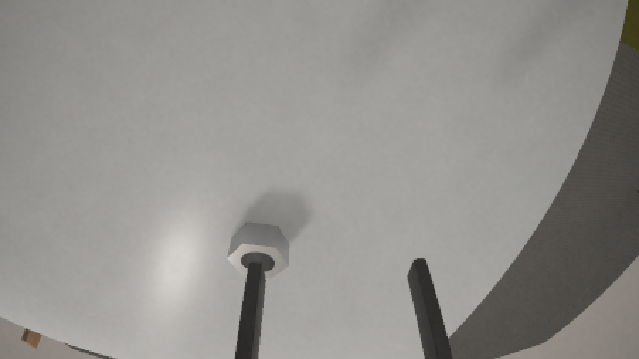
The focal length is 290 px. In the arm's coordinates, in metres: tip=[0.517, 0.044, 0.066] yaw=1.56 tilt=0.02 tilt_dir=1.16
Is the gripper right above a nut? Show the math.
Nut: pixel (259, 241)
Spot straight below the gripper: (330, 192)
Error right in the picture ≈ -0.039 m
Error up in the picture ≈ -0.022 m
Picture right, in the arm's axes = (cos(yaw), sin(yaw)) = (cos(1.56), sin(1.56)) = (0.011, 1.000)
Picture up, in the arm's axes = (-sin(yaw), cos(yaw)) = (-1.000, 0.011)
Move = error right × picture right + error up × picture up = -0.039 × (0.011, 1.000) + (-0.022) × (-1.000, 0.011) = (0.022, -0.039) m
Target = tip + move = (0.517, 0.044) + (0.022, -0.039) = (0.539, 0.005) m
Length of the move = √(0.022² + (-0.039)²) = 0.045 m
Lined up (within 0.02 m)? 0.045 ≥ 0.02, so no
